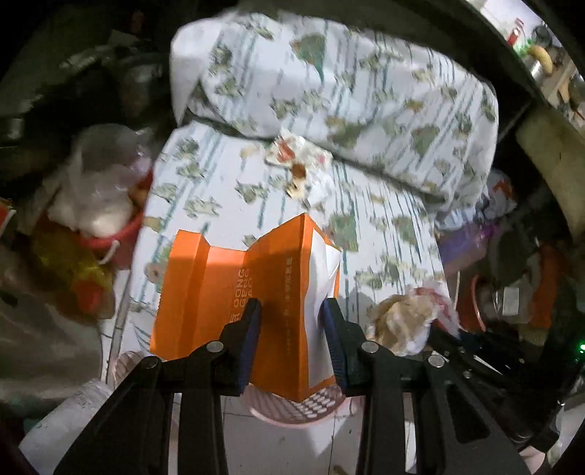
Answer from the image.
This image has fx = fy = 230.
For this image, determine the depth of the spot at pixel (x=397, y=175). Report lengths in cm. 43.8 centimeters
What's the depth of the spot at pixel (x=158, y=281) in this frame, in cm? 23.5 centimeters
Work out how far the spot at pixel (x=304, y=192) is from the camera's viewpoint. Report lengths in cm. 37.7 centimeters
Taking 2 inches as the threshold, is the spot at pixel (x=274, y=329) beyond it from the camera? yep
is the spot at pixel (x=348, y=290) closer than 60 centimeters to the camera yep
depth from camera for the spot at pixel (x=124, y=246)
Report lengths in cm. 35.2 centimeters
